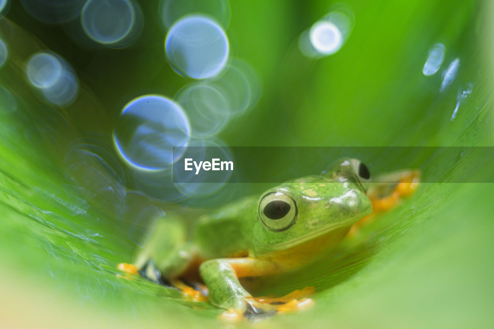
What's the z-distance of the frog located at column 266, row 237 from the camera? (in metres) The photo places the frog located at column 266, row 237 at a depth of 0.080 m.
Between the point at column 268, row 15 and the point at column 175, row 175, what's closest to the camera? Of the point at column 268, row 15 and the point at column 175, row 175, the lower depth value goes to the point at column 268, row 15.
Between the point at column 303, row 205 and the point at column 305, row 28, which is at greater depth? When the point at column 303, row 205 and the point at column 305, row 28 are compared by camera distance, the farther is the point at column 305, row 28.
